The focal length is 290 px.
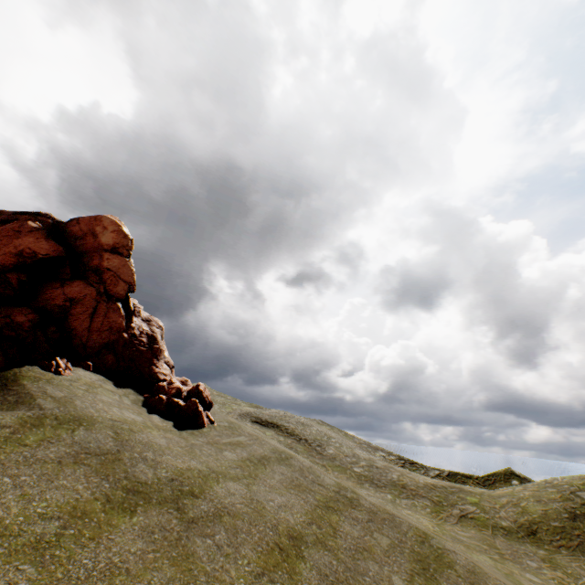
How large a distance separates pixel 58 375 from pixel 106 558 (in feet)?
27.5

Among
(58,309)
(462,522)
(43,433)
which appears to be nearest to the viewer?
(43,433)

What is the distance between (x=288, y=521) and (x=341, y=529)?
76.3 inches

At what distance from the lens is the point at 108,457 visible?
26.0 ft

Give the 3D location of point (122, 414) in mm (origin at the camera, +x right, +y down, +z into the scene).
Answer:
(-6247, 4472, 10719)

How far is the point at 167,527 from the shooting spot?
6.63 metres

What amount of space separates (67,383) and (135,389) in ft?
11.9

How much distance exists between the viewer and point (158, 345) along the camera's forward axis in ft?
55.5

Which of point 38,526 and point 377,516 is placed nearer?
point 38,526

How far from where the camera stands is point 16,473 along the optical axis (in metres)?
6.17

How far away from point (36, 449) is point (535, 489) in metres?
35.2

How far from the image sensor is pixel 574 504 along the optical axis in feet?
72.1

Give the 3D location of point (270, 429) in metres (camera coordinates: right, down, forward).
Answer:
(-2.63, 16.03, 34.31)

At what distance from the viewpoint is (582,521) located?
66.9ft

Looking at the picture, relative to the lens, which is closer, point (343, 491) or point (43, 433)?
point (43, 433)

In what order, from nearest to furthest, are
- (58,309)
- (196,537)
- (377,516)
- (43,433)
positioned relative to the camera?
(196,537) → (43,433) → (377,516) → (58,309)

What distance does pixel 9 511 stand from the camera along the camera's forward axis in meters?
5.35

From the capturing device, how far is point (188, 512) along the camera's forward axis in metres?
7.32

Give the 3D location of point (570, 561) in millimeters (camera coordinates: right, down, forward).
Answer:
(16325, 15789, 17156)

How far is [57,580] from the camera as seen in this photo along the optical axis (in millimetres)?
4625

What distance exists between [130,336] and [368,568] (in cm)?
1467

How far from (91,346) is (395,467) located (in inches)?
1238
